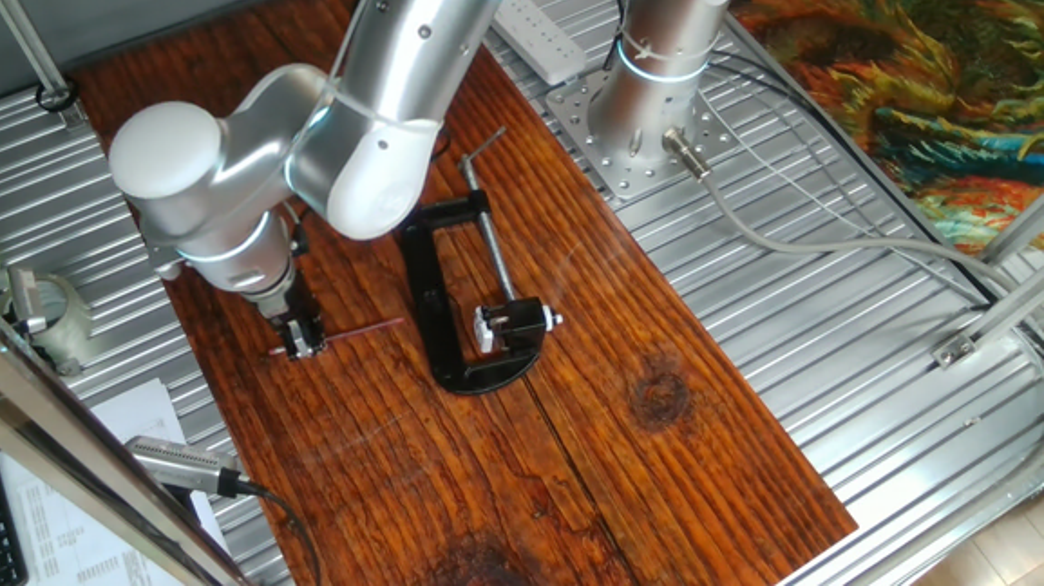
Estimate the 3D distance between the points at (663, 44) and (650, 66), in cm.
4.3
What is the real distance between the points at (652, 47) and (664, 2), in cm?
7.2
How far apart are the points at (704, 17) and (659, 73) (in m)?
0.10
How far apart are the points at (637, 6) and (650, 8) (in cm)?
2.4
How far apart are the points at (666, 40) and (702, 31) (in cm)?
4.5
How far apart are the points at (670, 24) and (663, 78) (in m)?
0.09
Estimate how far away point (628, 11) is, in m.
1.08
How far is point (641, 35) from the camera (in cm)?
106.7
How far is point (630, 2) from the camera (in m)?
1.07
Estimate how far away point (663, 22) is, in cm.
103.1
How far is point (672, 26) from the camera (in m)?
1.03
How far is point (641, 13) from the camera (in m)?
1.05
